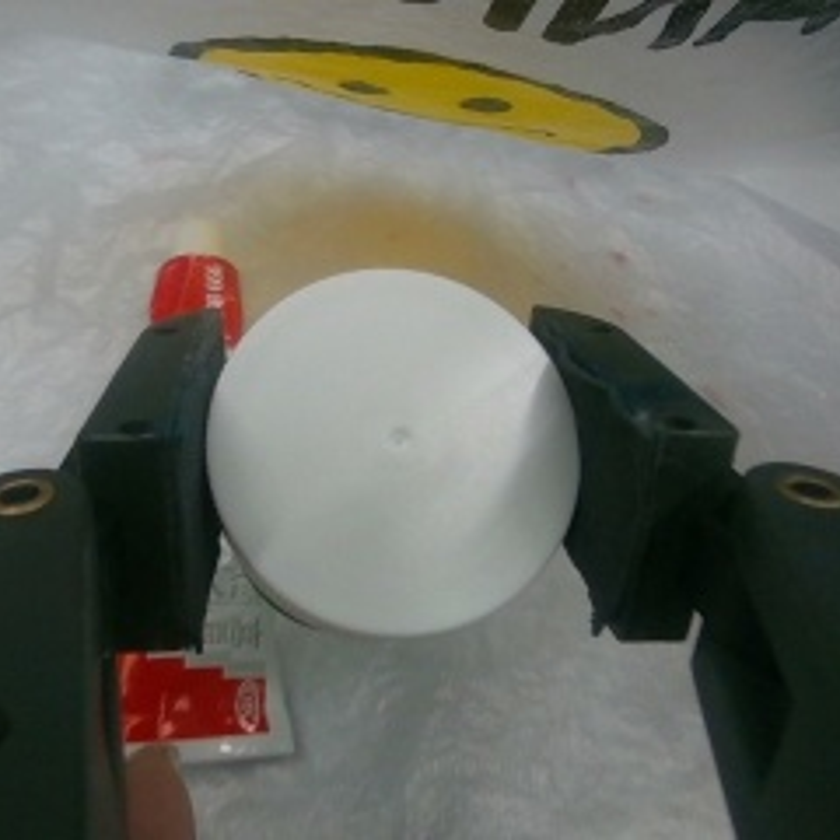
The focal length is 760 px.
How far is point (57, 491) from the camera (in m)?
0.07
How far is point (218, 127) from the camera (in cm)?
24.9
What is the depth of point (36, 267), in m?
0.20
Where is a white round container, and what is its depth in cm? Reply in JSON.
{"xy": [390, 442], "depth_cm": 9.2}
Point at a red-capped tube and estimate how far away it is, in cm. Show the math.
Position in the image: (197, 288)
Edge pixels: (154, 280), (244, 309)
Size in pixels = sqrt((244 - 154)^2 + (309 - 280)^2) = 95 px
Physical size ≈ 2.4 cm
Distance from the camera = focal length * physical size / size in pixels = 760 * 2.4 / 95 = 19.2 cm
